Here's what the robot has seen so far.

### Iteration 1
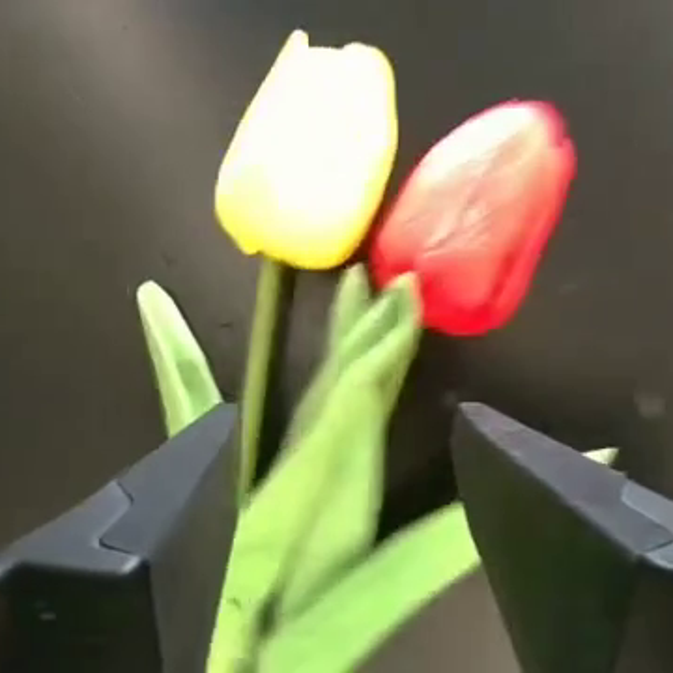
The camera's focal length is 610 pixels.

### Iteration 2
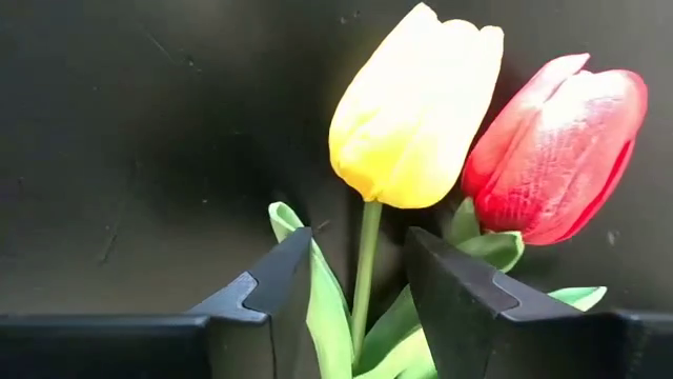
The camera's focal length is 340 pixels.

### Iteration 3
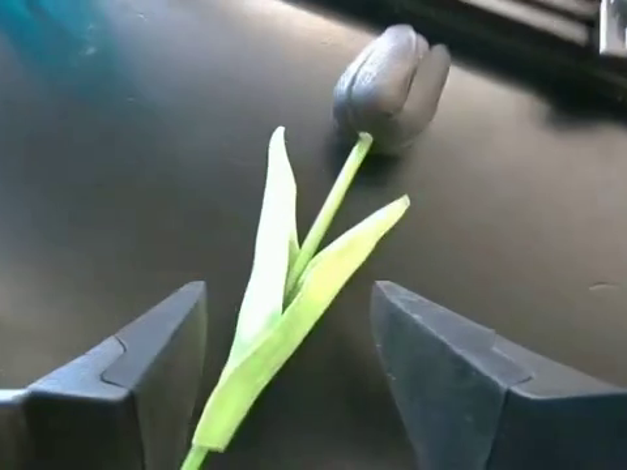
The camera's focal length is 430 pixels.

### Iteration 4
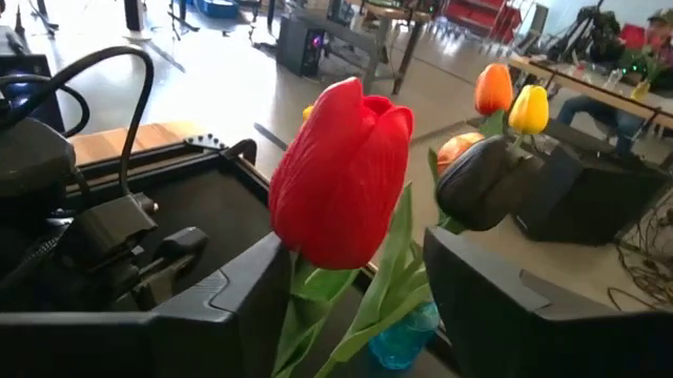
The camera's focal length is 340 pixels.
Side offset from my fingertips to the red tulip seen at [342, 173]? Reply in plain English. About 0.008 meters to the left, I think.
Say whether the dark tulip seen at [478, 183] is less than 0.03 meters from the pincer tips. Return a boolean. False
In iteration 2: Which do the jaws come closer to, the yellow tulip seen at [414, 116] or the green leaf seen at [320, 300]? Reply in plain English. It's the green leaf.
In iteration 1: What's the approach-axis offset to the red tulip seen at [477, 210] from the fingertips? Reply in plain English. About 0.013 meters along the axis.
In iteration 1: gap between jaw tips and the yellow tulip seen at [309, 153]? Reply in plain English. Looks like 0.053 meters.
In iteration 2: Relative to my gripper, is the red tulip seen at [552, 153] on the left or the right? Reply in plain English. Going by the photo, right.
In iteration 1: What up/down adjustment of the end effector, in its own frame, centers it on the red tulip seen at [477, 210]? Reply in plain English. I'd say 0.038 meters up.
